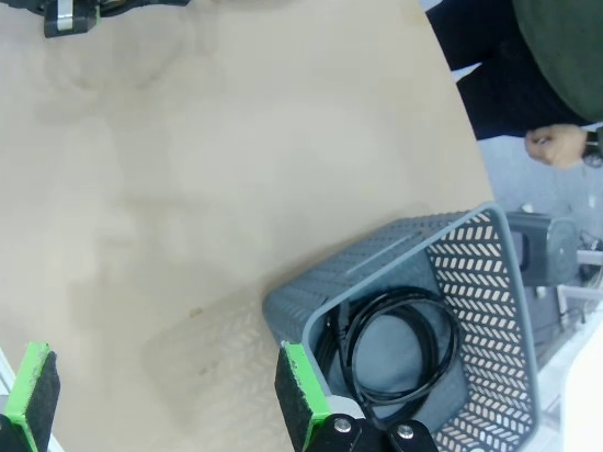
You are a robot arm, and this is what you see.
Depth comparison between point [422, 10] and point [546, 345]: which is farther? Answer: point [546, 345]
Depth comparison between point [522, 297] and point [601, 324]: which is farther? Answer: point [601, 324]
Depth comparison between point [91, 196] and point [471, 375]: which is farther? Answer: point [471, 375]
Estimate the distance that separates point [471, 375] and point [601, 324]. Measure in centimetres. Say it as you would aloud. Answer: forty-three centimetres
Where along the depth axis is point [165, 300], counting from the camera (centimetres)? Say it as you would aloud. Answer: thirty-four centimetres
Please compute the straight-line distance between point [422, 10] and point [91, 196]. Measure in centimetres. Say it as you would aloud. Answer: forty-five centimetres
